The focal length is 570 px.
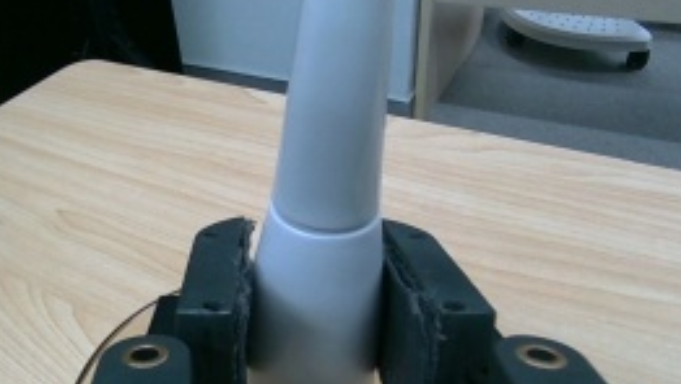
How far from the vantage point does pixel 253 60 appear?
1555mm

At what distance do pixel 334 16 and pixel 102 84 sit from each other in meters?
0.45

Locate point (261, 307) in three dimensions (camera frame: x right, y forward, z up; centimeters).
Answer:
(-1.3, 9.0, -1.9)

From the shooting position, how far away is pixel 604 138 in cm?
141.5

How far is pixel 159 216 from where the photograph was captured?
1.072 feet

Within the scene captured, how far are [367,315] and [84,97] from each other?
1.419 feet

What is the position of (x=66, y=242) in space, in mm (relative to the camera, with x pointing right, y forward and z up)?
(-160, 310, -29)

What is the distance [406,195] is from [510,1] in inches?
41.13

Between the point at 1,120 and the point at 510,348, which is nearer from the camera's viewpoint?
the point at 510,348

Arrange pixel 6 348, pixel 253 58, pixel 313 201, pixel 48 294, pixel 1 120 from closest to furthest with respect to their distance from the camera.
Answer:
pixel 313 201, pixel 6 348, pixel 48 294, pixel 1 120, pixel 253 58

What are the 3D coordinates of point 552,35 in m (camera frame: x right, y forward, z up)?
(0.573, 1.682, 0.429)

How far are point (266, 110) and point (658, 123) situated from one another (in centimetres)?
131.4

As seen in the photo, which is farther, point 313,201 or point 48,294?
point 48,294

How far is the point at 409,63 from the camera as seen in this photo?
1394mm

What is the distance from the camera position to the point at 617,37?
1.62m

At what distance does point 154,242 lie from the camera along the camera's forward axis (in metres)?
0.31

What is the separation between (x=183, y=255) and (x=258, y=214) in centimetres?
5.2

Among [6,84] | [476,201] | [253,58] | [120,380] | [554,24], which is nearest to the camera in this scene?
[120,380]

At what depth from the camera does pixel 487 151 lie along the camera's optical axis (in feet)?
1.22

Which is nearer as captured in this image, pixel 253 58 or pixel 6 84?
pixel 6 84

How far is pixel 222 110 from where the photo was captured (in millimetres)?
425

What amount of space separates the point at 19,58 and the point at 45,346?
134.3 centimetres

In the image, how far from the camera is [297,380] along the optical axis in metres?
0.09
